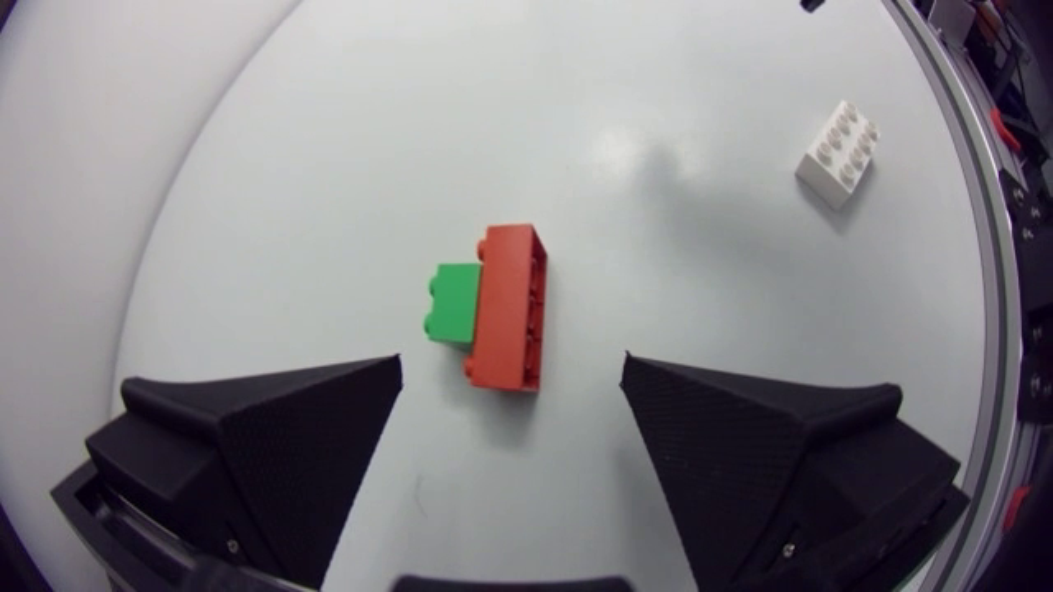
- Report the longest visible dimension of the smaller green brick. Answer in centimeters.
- 3.1 centimeters, roughly.
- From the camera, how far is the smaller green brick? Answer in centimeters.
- Its depth is about 14.6 centimeters.
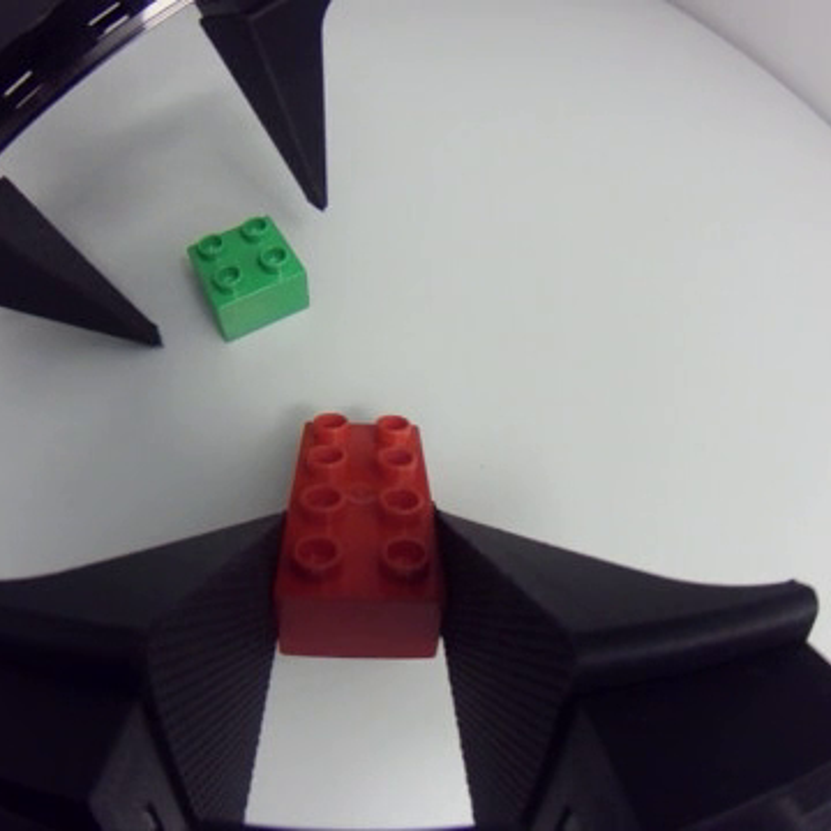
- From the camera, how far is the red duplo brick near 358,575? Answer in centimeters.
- Its depth is about 9.5 centimeters.
